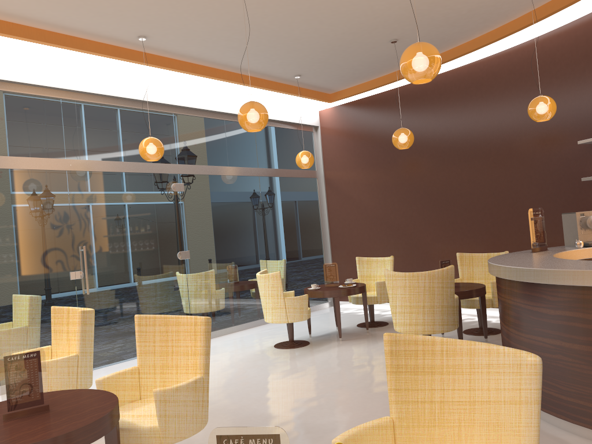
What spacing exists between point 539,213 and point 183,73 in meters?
4.96

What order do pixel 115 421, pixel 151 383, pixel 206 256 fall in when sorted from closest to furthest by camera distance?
1. pixel 115 421
2. pixel 151 383
3. pixel 206 256

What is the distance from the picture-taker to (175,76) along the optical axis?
7.39 metres

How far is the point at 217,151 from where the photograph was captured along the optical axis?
320 inches

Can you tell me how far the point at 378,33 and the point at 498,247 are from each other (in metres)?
3.52

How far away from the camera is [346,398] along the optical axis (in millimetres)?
4495

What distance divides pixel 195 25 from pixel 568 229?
4.65 meters

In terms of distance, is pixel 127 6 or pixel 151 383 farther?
pixel 127 6

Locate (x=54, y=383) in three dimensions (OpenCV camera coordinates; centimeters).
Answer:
(-187, 125, 396)

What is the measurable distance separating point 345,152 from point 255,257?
267 cm

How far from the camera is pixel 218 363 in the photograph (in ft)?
20.2

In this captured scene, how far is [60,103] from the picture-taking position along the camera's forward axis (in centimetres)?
635

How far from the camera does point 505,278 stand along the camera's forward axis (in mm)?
3831

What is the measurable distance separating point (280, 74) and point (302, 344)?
13.8 feet

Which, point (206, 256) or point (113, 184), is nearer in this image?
point (113, 184)

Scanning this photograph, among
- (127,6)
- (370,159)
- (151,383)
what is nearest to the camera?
(151,383)

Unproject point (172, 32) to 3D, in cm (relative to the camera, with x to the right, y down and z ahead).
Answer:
(-147, -227, 612)

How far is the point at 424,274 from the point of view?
5089 mm

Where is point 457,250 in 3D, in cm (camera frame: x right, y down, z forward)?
(254, 45, 808)

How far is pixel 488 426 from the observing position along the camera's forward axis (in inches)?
77.3

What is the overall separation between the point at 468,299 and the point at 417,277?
5.42 feet

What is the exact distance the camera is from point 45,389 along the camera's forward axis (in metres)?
2.65

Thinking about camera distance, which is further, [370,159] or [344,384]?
[370,159]
